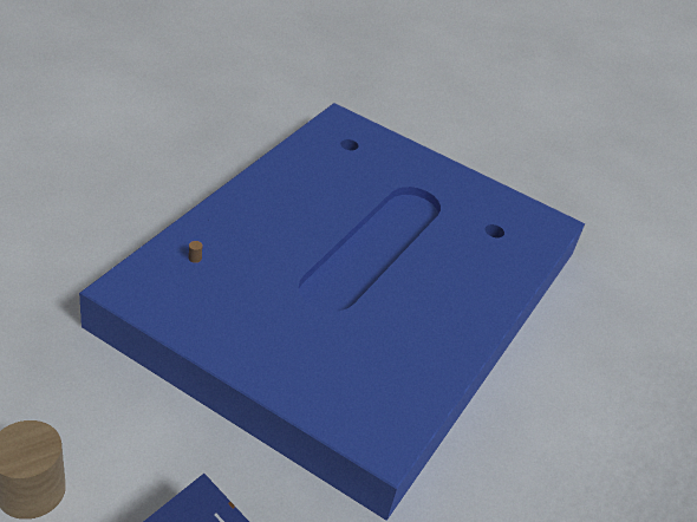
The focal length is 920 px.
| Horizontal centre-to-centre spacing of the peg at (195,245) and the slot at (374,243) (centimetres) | 7 |
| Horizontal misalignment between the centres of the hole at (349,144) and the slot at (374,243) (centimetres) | 6 |
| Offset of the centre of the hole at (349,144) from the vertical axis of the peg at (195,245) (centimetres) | 10 |
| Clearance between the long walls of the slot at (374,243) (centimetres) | 2 |
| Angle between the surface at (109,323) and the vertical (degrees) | 0 |
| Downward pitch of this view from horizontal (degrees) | 42 |
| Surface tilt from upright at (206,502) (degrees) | 79 |
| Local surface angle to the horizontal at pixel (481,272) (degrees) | 0 |
